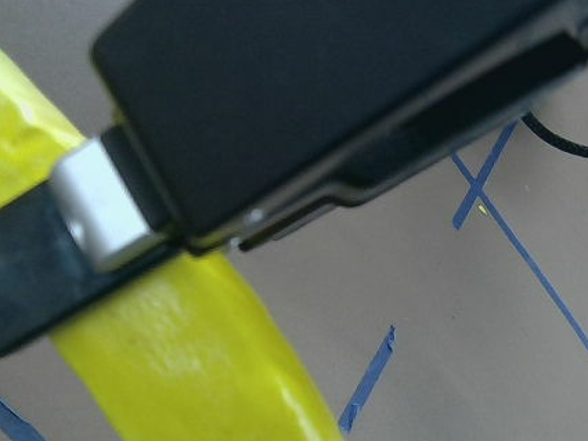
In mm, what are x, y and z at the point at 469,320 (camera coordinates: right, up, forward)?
(130, -74, 488)

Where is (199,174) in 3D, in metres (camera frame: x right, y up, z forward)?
(-0.012, 0.006, 0.084)

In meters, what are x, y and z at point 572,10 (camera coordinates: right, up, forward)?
(0.030, 0.023, 0.073)

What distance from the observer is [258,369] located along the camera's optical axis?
0.372 ft

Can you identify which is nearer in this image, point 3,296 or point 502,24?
point 502,24

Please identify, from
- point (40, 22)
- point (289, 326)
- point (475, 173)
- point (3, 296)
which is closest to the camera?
point (3, 296)

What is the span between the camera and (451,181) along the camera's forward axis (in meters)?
0.533

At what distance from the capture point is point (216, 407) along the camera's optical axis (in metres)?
0.111

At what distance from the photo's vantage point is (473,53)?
6.8 cm

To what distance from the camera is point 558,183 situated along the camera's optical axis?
2.143 ft

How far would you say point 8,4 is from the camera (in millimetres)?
323

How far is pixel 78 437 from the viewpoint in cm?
27.4

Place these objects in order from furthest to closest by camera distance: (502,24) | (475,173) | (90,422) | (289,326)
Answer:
(475,173)
(289,326)
(90,422)
(502,24)

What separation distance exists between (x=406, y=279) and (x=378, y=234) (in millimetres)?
38

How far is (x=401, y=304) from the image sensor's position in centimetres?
44.4

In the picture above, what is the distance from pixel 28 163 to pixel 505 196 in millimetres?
525

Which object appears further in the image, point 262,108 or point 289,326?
point 289,326

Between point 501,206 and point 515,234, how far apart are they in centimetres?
2.7

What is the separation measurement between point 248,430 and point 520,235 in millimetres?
509

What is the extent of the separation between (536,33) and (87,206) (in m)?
0.064

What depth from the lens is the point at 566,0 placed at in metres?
0.065

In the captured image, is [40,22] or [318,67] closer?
[318,67]

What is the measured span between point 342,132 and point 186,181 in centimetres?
2.2
